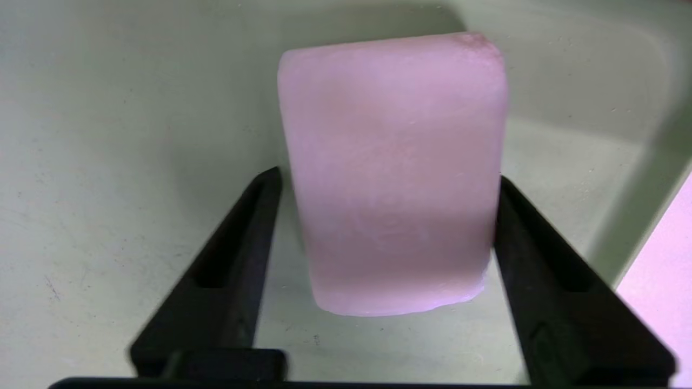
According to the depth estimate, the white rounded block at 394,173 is 94 mm from the camera.
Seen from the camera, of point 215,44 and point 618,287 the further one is point 618,287.
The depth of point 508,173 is 126 mm.
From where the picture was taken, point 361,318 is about 153 mm away.
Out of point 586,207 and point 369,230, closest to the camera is point 369,230.
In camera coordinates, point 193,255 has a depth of 138 mm.
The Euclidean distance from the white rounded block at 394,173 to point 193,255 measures 90 mm.
